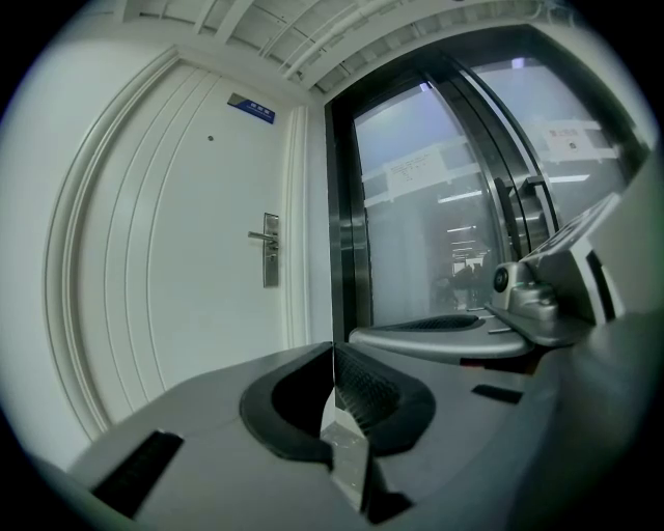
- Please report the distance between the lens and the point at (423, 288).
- About 674 millimetres
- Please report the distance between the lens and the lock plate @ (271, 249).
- About 649 millimetres
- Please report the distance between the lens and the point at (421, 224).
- About 688 millimetres
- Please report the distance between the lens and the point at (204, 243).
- About 461 millimetres
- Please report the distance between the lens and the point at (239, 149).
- About 551 millimetres
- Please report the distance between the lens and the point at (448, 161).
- About 581 millimetres
